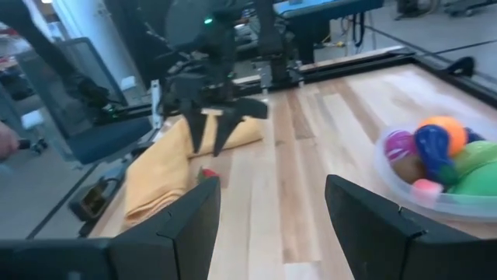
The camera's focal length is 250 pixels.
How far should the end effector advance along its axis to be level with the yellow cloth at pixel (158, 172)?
13.7 inches

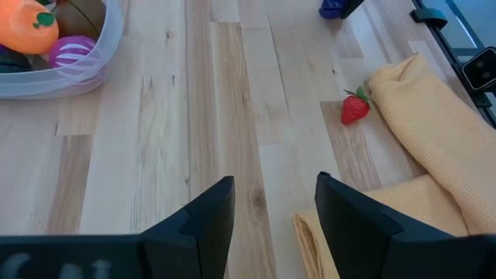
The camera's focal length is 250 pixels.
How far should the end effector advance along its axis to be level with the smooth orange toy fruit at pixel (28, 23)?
6.3 inches

